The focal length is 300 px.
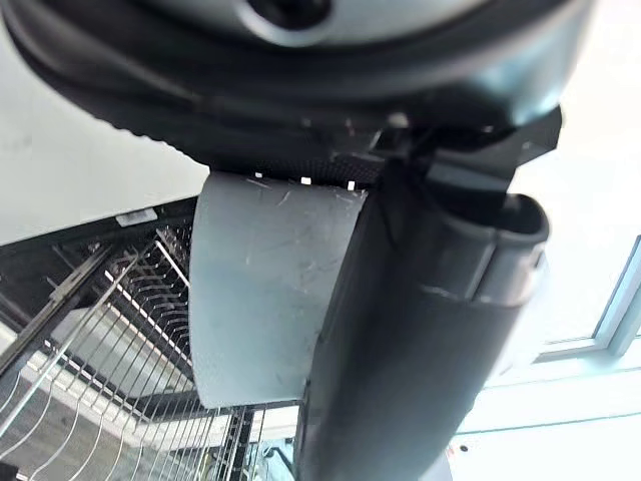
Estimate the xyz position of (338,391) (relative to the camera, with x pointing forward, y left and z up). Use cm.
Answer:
(6.9, -0.1, -3.1)

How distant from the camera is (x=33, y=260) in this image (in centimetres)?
47.7

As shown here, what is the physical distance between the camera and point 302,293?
95 millimetres

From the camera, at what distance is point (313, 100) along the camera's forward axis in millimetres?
47

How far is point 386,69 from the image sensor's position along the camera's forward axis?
44 mm

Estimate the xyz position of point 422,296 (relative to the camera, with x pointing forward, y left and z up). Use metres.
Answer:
(0.052, -0.015, -0.007)

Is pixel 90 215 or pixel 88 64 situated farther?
pixel 90 215

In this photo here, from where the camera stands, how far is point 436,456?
0.073 m

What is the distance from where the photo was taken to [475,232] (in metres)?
0.048

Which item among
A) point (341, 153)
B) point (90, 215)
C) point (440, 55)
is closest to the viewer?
point (440, 55)

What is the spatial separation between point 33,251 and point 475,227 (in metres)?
0.639

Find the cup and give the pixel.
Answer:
(265, 280)

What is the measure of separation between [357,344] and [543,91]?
0.054 metres

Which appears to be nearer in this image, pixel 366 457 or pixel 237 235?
pixel 366 457

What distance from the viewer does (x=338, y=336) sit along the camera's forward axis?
69 millimetres

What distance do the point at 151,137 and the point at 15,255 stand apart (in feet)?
2.018

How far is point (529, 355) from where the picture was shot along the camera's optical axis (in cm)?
10.3

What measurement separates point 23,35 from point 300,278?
0.074 metres
